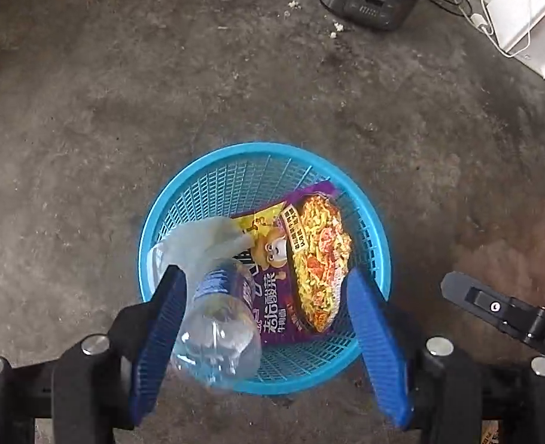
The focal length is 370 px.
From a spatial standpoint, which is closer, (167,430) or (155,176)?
(167,430)

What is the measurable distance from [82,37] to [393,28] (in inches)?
26.17

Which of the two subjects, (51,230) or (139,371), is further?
(51,230)

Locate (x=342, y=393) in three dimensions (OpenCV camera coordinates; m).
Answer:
(0.109, 0.269, 0.524)

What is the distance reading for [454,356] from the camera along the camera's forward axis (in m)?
0.078

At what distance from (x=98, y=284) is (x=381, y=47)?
0.739m

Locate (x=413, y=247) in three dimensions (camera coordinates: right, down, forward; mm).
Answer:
(248, 49, 618)

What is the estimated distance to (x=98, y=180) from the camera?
51.9 centimetres

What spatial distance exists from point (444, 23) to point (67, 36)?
955 mm

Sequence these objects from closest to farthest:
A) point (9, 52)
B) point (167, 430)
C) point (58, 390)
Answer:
1. point (58, 390)
2. point (167, 430)
3. point (9, 52)

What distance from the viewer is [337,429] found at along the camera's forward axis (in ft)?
1.663

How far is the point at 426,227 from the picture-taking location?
63.6 centimetres

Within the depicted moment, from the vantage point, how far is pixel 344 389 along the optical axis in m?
0.526

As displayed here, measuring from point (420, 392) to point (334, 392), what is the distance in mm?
504

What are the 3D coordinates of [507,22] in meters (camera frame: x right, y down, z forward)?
(0.767, -0.615, 0.874)

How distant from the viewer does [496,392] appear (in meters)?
0.069

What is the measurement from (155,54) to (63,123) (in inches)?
8.35

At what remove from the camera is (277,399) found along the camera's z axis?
501 mm

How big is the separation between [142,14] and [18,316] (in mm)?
596

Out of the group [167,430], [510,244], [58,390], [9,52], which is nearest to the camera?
[58,390]

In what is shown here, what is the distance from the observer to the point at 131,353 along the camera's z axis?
8.0 centimetres

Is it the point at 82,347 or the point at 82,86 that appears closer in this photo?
the point at 82,347

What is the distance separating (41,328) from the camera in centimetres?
44.2
